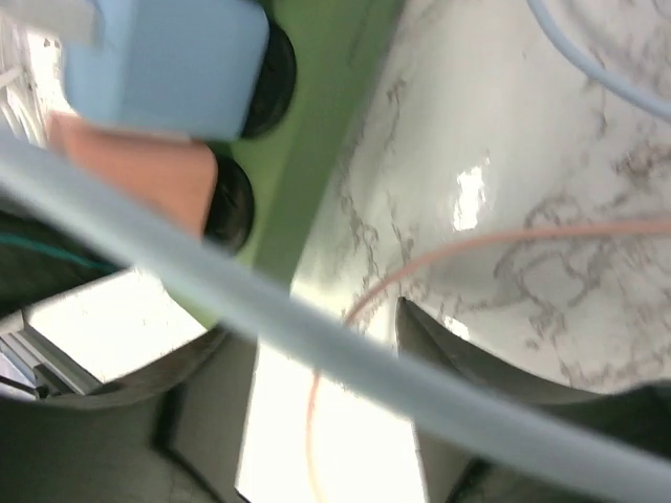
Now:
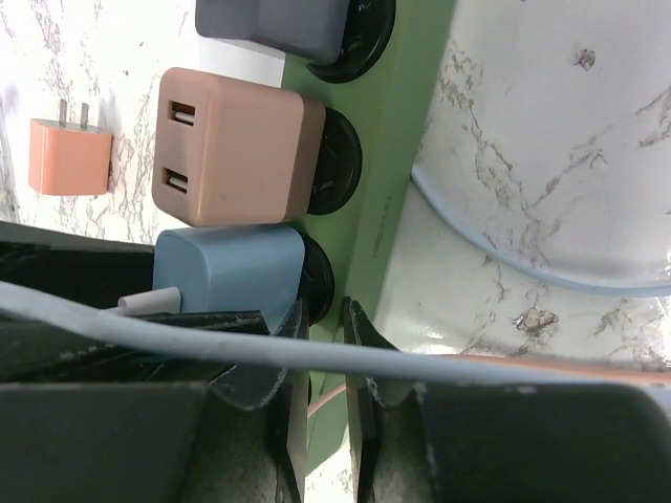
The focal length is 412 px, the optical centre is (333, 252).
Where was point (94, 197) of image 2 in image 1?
hidden
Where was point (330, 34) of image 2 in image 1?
out of view
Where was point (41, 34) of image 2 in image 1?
out of view
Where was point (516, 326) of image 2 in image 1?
[616, 169]
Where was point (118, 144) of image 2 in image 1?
out of view
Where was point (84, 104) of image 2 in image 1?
out of view
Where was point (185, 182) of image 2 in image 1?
moved
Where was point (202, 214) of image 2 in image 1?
moved
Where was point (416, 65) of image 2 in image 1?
out of view
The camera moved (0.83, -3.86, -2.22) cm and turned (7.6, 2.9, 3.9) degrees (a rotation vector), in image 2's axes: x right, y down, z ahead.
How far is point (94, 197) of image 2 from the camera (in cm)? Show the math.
Same point in image 1: hidden, so can't triangulate
Estimated depth ≈ 29.7 cm
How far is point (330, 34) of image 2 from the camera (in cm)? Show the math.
Same point in image 1: out of view, so can't triangulate
Estimated depth ≈ 11.9 cm
